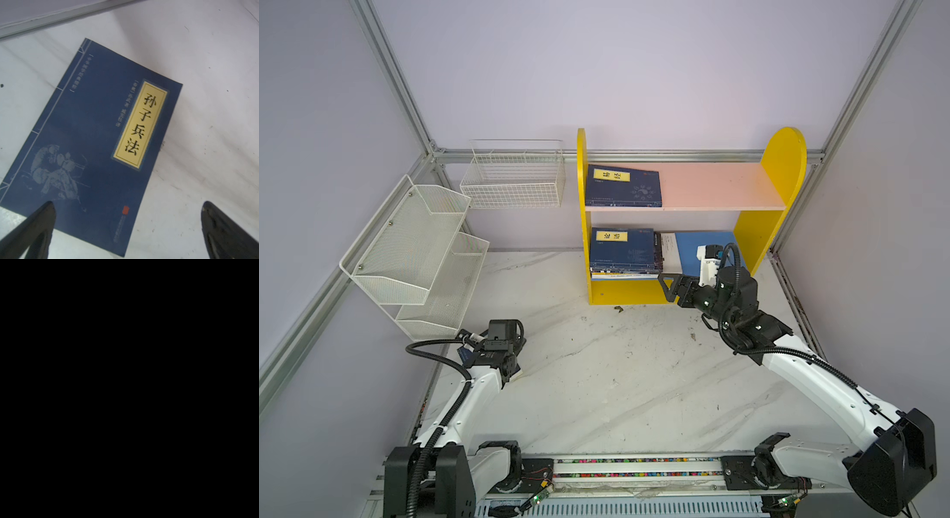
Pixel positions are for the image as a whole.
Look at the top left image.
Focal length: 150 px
How far should the end effector advance along its axis to be level with the navy book seen at (91, 138)?
Answer:
Looks like 2.9 in.
Looking at the gripper, is the navy book seen at (91, 138) off to its left or its right?
Answer:
The navy book seen at (91, 138)? left.
